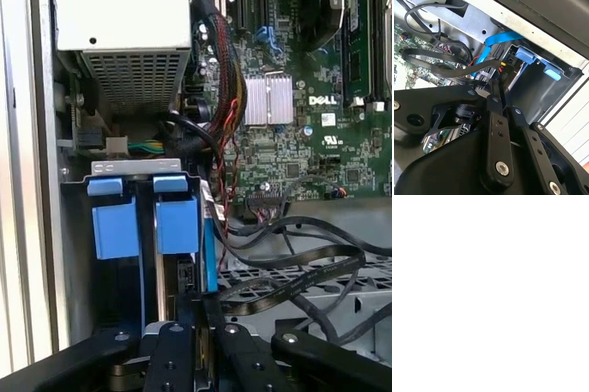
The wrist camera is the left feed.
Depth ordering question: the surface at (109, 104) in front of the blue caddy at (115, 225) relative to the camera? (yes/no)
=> No
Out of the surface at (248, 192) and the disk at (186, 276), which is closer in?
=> Going with the disk at (186, 276).
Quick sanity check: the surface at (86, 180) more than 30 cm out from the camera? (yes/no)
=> No
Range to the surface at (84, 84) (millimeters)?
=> It's roughly 186 mm from the lens.
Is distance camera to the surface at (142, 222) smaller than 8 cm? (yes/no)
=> No
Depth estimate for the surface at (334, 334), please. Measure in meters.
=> 0.24 m.
